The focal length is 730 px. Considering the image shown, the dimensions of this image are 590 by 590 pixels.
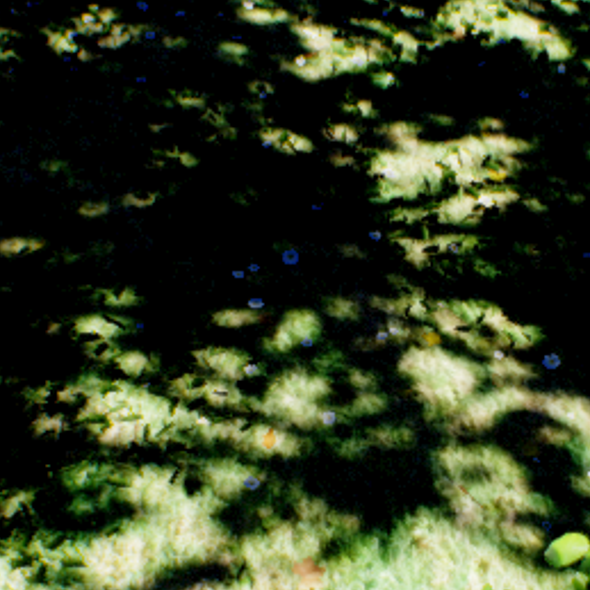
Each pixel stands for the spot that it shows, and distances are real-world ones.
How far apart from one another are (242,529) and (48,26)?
4.03 metres

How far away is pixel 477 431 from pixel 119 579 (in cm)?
186

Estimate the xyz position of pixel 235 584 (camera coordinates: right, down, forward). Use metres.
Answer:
(-0.25, 1.29, 3.17)

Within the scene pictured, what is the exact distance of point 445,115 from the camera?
17.7ft

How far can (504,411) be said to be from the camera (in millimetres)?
3775

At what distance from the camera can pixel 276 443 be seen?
3631mm

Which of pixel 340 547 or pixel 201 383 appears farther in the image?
pixel 201 383

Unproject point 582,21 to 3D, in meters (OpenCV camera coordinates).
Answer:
(2.51, -2.34, 6.32)

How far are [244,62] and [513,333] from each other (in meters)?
2.92

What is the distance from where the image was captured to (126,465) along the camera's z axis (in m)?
3.54

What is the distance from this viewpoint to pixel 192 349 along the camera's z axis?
3978 millimetres

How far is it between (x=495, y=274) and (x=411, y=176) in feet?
3.13

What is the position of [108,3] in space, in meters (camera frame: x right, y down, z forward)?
(-1.32, -2.11, 6.00)

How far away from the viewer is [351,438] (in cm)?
365

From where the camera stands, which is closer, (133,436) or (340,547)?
(340,547)

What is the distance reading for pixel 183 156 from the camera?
4961 mm

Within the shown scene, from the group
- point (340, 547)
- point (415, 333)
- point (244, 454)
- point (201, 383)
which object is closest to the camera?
point (340, 547)

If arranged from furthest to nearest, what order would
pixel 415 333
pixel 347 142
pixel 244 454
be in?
pixel 347 142 > pixel 415 333 > pixel 244 454

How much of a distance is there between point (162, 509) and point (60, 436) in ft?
2.03

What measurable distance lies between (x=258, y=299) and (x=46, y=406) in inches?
48.0

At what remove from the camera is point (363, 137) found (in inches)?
202

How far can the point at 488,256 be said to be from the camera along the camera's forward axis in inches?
176

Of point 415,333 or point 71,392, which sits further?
point 415,333
